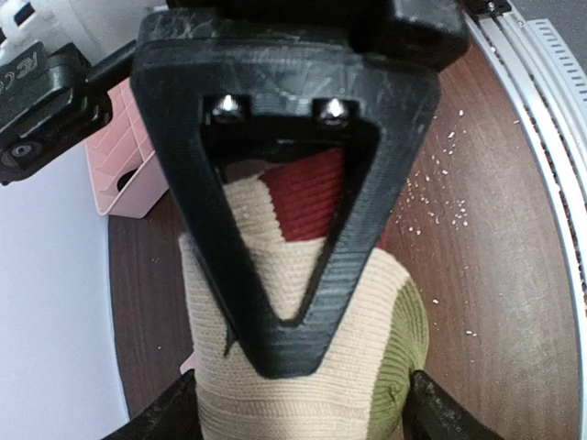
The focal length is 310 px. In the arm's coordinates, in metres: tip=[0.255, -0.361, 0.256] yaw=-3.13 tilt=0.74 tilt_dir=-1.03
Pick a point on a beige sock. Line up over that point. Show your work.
Beige sock: pixel (390, 302)
Going straight down, the gripper lands at: (305, 389)
Offset right in the picture ≈ 0.029 m
Offset up in the picture ≈ 0.030 m
Picture right, in the arm's axes = (cos(yaw), sin(yaw)) = (cos(-3.13), sin(-3.13)) = (-1.000, -0.012)
Picture up, in the arm's axes = (-sin(yaw), cos(yaw)) = (0.012, -1.000)
Move = offset right × picture right + offset up × picture up = 0.029 × (-1.000, -0.012) + 0.030 × (0.012, -1.000) = (-0.029, -0.030) m
Target = tip + move = (0.255, -0.361) + (-0.029, -0.030) = (0.226, -0.391) m
Length of the move = √((-0.029)² + (-0.030)²) = 0.042 m
Lined up before moving (within 0.02 m)? 0.042 ≥ 0.02, so no
